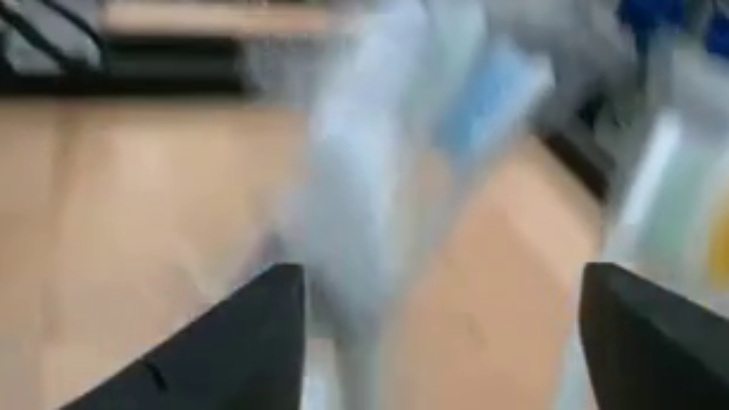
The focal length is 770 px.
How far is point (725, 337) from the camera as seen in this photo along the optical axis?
8.0 centimetres

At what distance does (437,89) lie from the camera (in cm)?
16.5

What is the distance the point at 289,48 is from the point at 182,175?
0.161m

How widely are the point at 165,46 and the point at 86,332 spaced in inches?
9.88

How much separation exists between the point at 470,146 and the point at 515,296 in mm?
209

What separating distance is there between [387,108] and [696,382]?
0.091 meters

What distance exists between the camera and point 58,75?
1.493 feet

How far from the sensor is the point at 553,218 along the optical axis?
432 mm

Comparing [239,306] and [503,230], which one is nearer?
[239,306]

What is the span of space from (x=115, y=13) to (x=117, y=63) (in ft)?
0.364

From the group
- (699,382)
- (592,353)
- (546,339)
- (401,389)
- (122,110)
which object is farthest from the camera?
(122,110)

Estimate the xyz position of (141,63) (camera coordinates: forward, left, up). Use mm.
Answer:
(477, 139, 89)

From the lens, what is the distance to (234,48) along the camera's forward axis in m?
0.518

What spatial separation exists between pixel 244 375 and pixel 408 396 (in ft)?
0.780

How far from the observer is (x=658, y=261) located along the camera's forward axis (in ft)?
0.505

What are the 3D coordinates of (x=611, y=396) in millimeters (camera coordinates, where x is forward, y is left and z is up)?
(96, -30, -24)

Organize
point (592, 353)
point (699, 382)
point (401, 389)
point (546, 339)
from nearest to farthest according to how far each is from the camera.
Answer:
point (699, 382)
point (592, 353)
point (401, 389)
point (546, 339)

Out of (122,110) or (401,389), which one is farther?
(122,110)

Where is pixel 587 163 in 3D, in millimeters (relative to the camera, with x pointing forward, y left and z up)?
(466, -135, 26)

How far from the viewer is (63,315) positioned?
1.018 ft

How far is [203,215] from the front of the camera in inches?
15.09

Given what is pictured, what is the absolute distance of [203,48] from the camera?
50.9 centimetres

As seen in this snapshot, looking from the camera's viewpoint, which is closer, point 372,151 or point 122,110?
point 372,151
